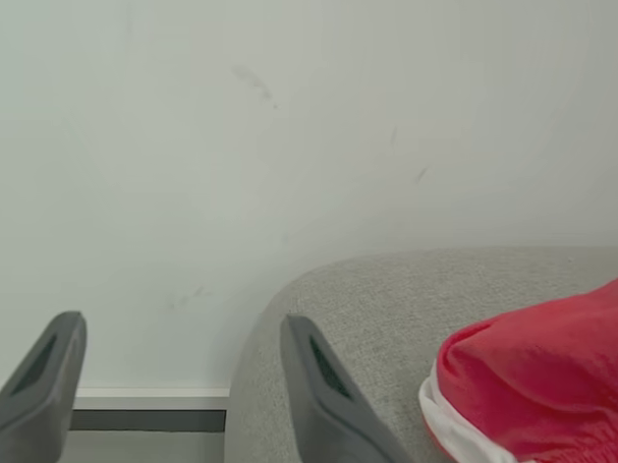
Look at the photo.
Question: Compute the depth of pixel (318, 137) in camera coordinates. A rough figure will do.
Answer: 19 inches

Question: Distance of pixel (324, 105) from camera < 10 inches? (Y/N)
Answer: N

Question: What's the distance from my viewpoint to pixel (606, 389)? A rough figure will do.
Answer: 6 inches

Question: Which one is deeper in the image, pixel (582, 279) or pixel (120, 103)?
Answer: pixel (120, 103)

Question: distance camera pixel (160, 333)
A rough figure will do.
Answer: 21 inches

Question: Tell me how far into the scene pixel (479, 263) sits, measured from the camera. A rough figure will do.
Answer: 14 inches

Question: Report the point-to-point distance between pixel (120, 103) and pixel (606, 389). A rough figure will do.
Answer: 16 inches

